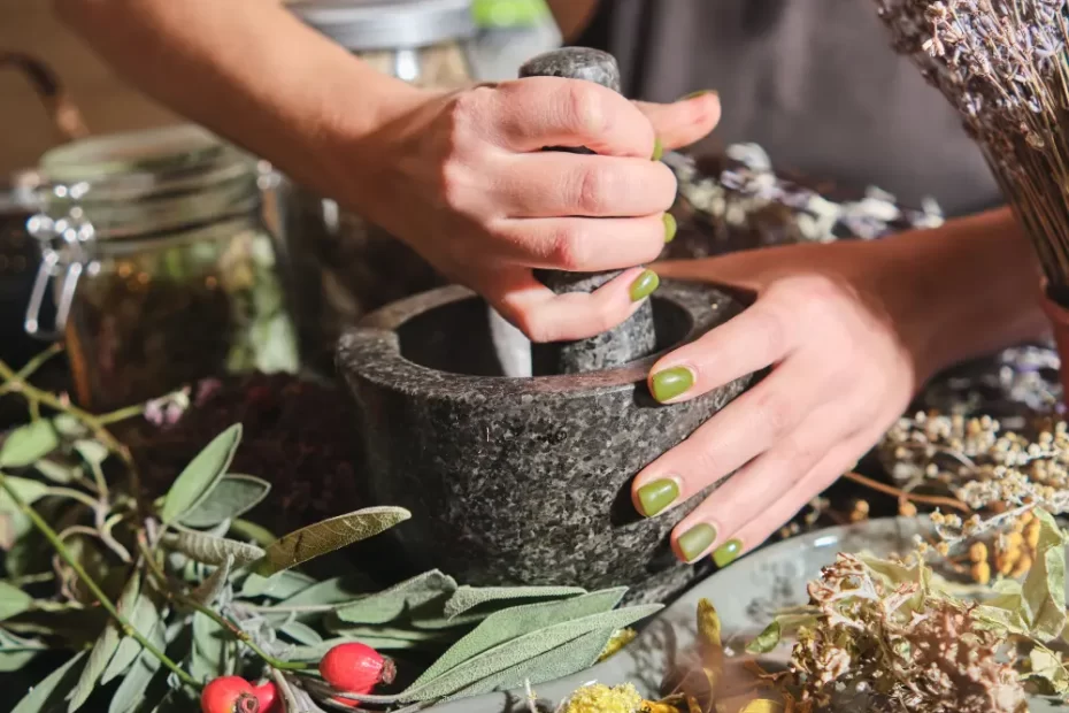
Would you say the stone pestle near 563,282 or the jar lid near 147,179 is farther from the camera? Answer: the jar lid
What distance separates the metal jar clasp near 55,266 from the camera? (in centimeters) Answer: 73.2 cm
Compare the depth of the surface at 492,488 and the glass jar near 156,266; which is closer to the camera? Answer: the surface at 492,488
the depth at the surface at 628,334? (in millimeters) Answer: 527 mm
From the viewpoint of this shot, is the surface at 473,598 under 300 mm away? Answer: no
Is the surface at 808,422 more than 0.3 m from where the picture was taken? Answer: yes
